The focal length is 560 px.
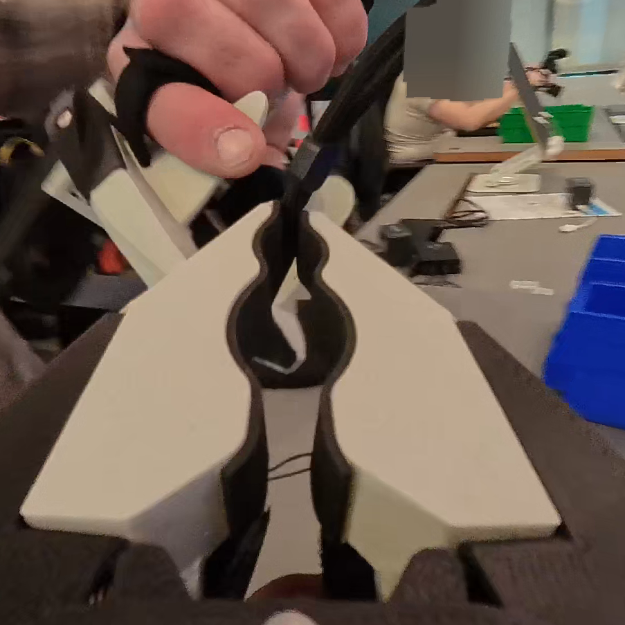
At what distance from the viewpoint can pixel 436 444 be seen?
0.249 ft

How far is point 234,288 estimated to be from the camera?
0.329ft

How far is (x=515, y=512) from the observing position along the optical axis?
0.226 feet

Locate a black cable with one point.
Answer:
(371,68)

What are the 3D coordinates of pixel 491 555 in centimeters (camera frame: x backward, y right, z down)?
(-6.5, 1.9, 2.6)

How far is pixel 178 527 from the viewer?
68 millimetres

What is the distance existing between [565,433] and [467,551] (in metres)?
0.024

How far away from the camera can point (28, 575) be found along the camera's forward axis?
0.197 ft

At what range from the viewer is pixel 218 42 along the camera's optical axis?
175 millimetres

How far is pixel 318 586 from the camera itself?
0.341 metres

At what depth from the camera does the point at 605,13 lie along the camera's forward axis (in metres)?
4.273

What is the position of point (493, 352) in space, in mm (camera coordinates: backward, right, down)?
(-91, 28, 6)
